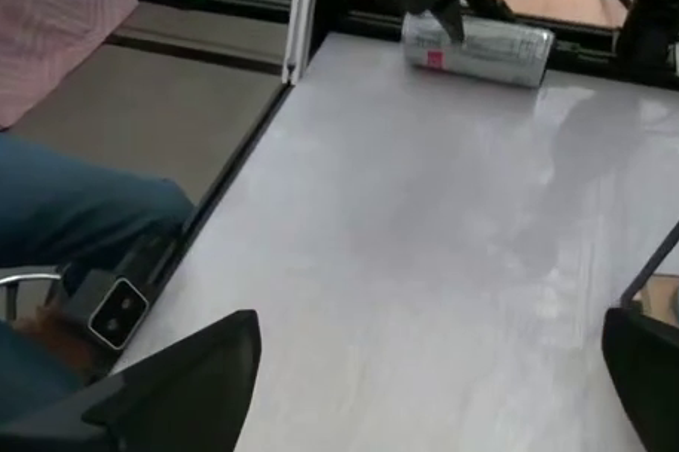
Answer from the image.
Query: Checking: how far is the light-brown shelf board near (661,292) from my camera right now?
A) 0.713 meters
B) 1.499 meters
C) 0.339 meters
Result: C
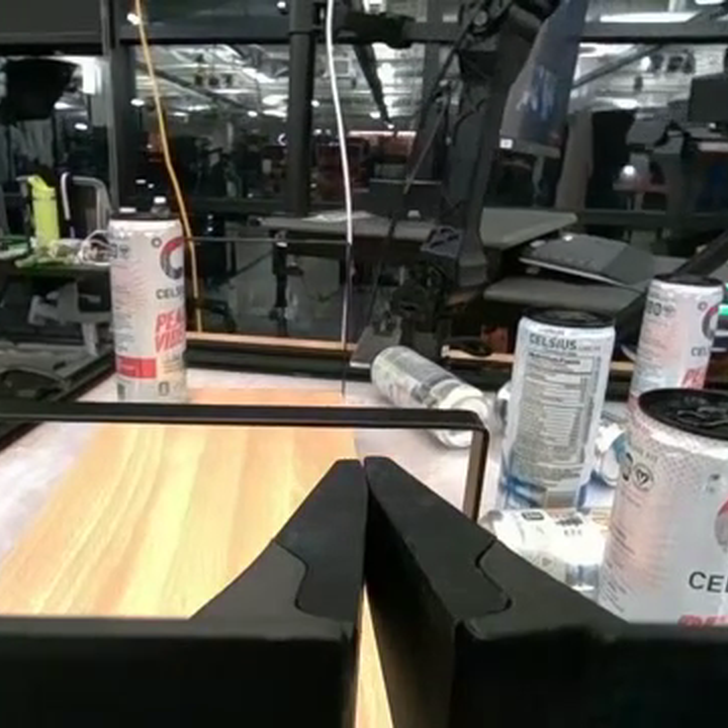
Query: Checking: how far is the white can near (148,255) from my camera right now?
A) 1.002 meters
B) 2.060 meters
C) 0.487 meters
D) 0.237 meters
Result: C
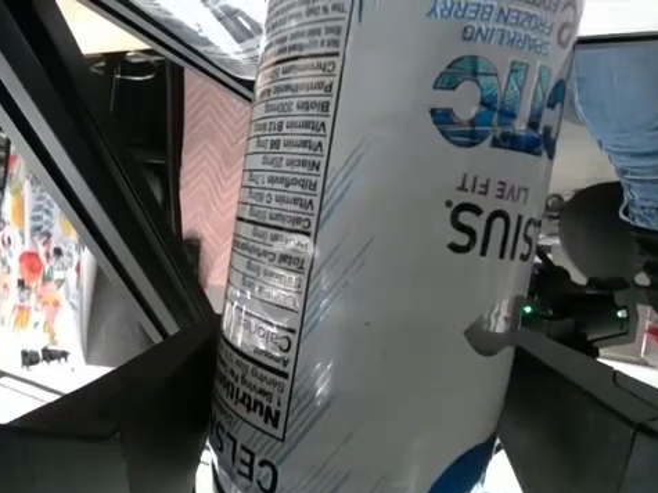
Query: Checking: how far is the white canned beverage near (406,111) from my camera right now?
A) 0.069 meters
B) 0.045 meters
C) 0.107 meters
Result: A
